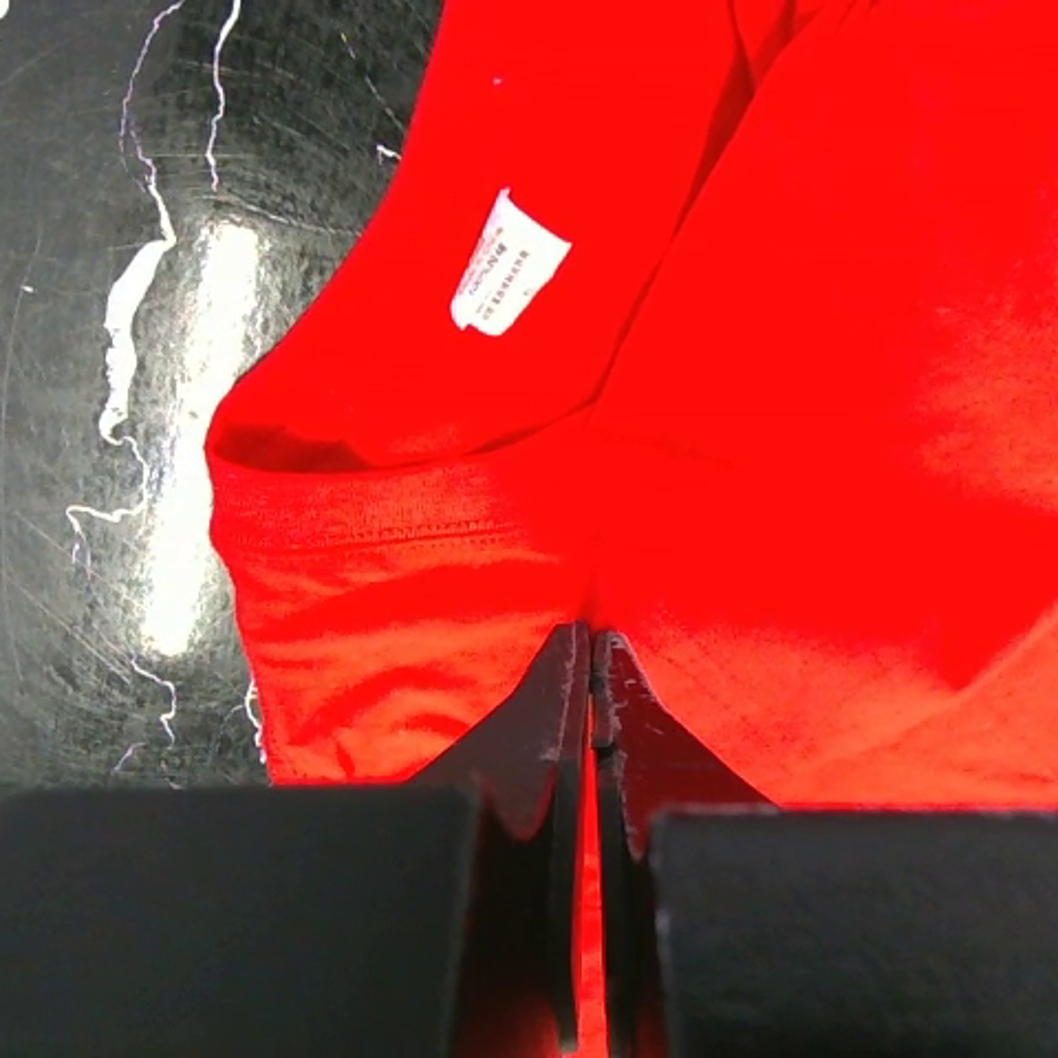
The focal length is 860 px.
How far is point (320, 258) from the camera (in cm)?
19.3
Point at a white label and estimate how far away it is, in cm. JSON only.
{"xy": [516, 258], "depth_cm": 18.0}
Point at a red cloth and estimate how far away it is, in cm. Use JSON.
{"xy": [893, 408], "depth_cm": 22.4}
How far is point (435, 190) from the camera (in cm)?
18.6
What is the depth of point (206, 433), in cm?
19.6
